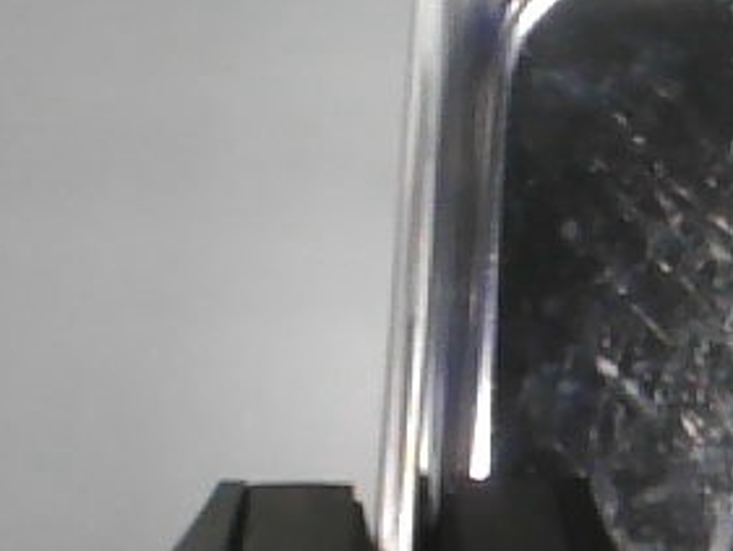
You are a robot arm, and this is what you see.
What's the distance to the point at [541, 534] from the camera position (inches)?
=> The camera is 4.5 inches from the point at [541, 534].
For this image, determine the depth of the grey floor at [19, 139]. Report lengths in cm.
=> About 144.0 centimetres.
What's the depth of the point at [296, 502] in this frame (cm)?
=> It's roughly 11.7 centimetres from the lens.
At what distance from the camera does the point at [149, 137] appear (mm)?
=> That's 1461 millimetres.
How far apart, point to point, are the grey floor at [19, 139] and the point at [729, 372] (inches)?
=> Somewhere around 52.7 inches.
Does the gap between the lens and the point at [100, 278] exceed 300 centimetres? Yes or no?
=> No.
